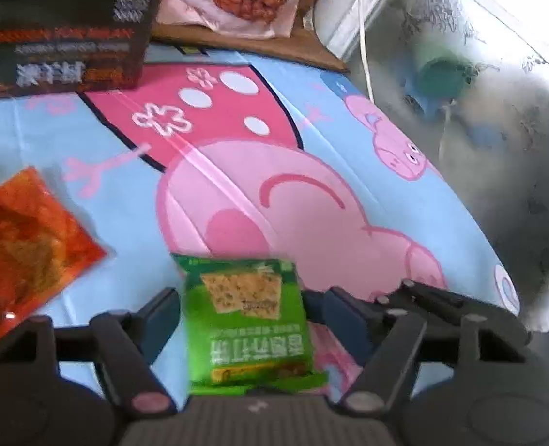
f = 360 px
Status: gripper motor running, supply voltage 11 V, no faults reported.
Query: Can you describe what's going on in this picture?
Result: A black gripper is around a small green packet above a blue and pink cartoon-patterned table covering, with a shiny orange-red packet and a dark box nearby.
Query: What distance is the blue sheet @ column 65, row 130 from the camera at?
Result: 19.7cm
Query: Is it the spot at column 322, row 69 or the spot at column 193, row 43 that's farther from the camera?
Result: the spot at column 322, row 69
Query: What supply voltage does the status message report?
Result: 11 V
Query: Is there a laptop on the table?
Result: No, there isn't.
